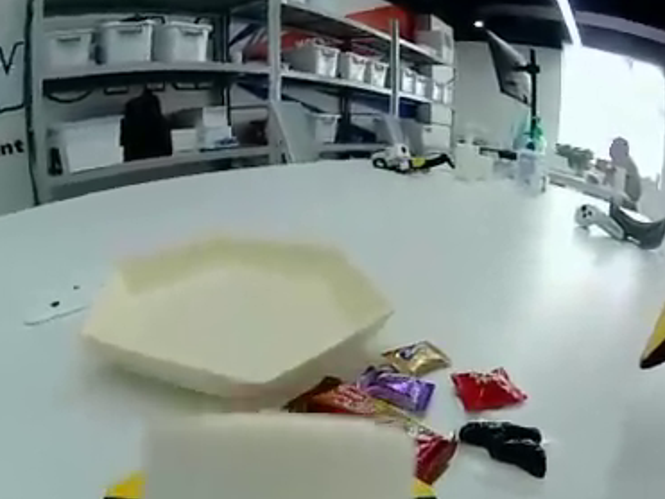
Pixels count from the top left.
For this image, determine the depth of the spot at (81, 142). Measure in feet. Leave out the unit.
=> 5.3
does the spot at (88, 110) exceed 10 feet in distance from the camera
=> No
camera to the spot at (251, 227) distance pls
Measure in feet. Leave out the unit.
=> 1.6
What's nearer the camera in this picture, the spot at (58, 144) or the spot at (198, 221)?
=> spot at (198, 221)
Is the spot at (106, 149) more in the foreground than the spot at (504, 340)?
=> No
